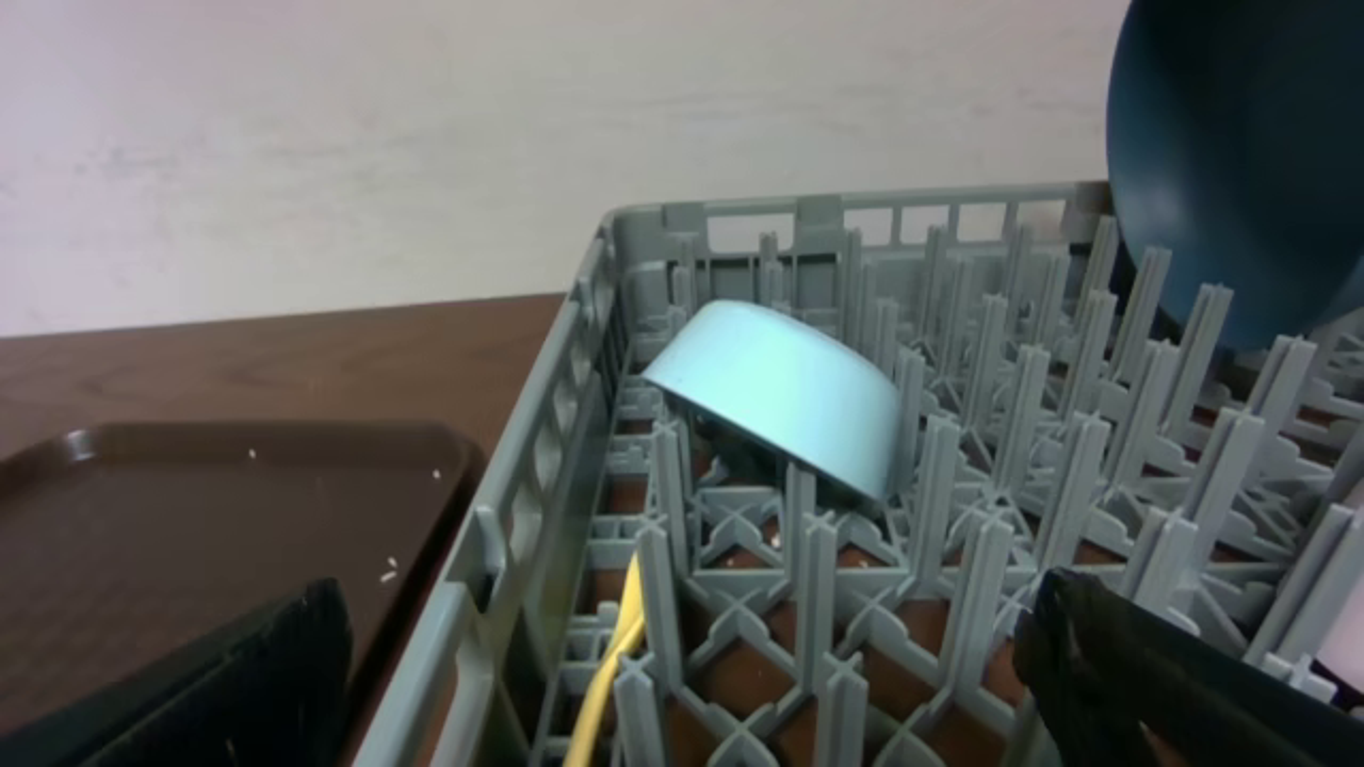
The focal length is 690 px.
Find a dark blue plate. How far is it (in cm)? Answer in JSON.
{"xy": [1249, 148], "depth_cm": 35.6}
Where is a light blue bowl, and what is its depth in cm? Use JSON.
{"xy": [778, 395], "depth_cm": 25.7}
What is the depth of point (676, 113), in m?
0.542
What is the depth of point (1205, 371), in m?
0.357
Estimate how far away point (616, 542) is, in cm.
32.3
